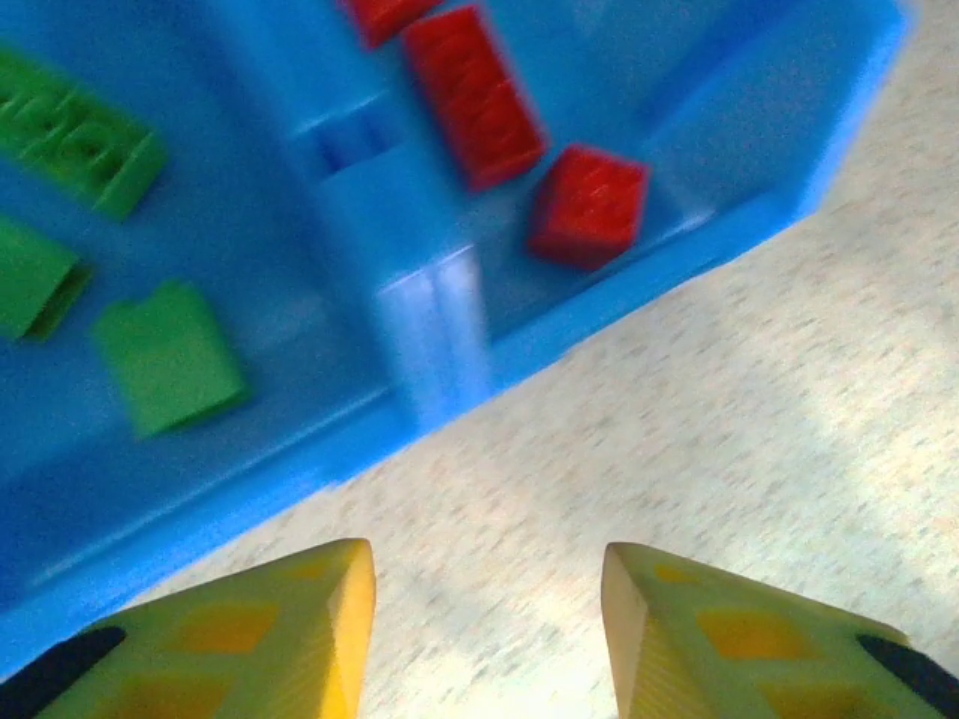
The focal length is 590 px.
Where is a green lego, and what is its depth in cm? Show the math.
Position in the image: (168, 355)
Endpoints: (145, 301), (196, 419)
Size in the image = sqrt((196 - 145)^2 + (419 - 301)^2) = 129 px
Real size: about 4.0 cm
Depth = focal length * real size / size in the image = 590 * 4.0 / 129 = 18.3 cm
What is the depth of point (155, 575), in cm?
15.9
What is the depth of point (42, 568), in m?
0.196
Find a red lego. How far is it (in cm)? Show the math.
Position in the image: (498, 143)
Endpoints: (436, 114), (510, 77)
Size in the image = sqrt((510 - 436)^2 + (114 - 77)^2) = 83 px
Real size: about 3.3 cm
Depth = focal length * real size / size in the image = 590 * 3.3 / 83 = 23.5 cm
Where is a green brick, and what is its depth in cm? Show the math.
Position in the image: (41, 276)
Endpoints: (44, 238), (44, 337)
Size in the image = 337 - 238 = 99 px
Real size: about 3.4 cm
Depth = focal length * real size / size in the image = 590 * 3.4 / 99 = 20.3 cm
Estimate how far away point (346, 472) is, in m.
0.170
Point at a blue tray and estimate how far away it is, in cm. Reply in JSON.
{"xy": [381, 300], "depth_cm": 12.3}
